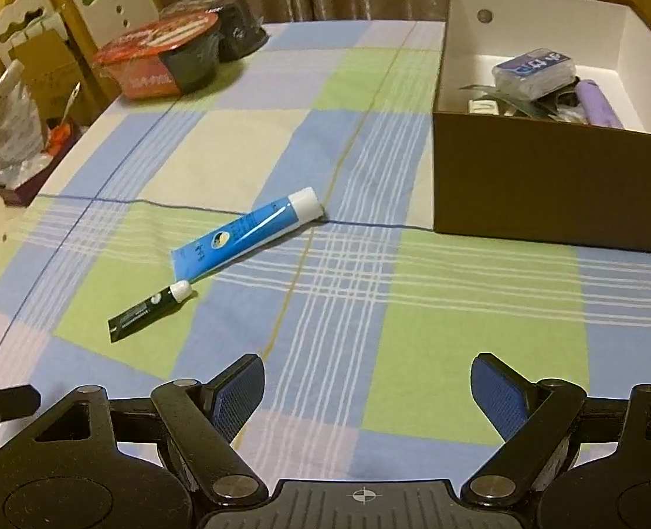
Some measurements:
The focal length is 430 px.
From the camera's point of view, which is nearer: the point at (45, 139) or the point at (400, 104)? the point at (400, 104)
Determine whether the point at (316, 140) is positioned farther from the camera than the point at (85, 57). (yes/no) no
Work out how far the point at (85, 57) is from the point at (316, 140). 98.7 centimeters
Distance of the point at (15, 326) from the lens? 36.3 centimeters
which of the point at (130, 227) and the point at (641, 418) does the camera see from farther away the point at (130, 227)
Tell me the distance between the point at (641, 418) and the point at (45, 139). 138.9 centimeters
